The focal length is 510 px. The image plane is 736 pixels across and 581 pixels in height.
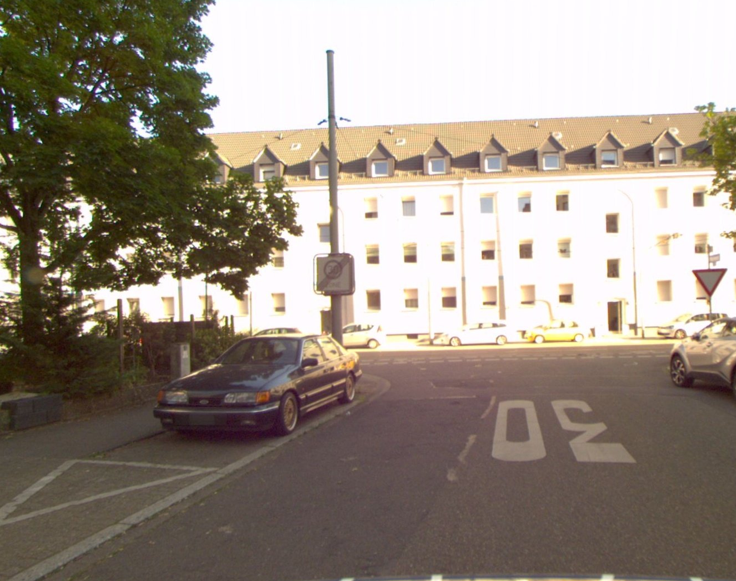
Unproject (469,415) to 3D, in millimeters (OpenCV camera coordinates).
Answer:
(1813, 2172, 8447)

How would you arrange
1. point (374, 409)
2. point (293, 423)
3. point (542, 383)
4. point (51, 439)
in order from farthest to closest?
point (542, 383) → point (374, 409) → point (51, 439) → point (293, 423)

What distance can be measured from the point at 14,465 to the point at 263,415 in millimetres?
2933

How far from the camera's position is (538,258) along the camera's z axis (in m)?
32.4

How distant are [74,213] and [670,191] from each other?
107ft

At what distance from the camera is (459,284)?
33.2 meters

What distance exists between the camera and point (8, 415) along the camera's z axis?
7.80 meters

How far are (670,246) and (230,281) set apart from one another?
1154 inches

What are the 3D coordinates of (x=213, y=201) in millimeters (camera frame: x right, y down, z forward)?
(-3406, -2008, 12430)

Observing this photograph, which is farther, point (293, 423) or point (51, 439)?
point (51, 439)

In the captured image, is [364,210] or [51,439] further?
[364,210]

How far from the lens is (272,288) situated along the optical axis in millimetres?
35453

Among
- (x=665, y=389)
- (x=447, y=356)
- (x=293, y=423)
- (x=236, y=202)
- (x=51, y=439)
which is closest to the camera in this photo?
(x=293, y=423)

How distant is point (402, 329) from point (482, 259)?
23.5 ft

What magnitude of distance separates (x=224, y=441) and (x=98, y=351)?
11.5ft

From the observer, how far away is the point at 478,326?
29.5 metres

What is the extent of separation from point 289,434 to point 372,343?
23112 mm

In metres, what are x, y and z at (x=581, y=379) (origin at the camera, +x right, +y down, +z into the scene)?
(5.56, 2.29, 12.21)

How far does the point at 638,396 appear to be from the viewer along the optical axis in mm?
9523

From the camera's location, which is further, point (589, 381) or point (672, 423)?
point (589, 381)

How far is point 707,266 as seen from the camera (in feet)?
99.7

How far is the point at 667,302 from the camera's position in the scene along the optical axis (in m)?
30.8

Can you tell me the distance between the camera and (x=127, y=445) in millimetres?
7560
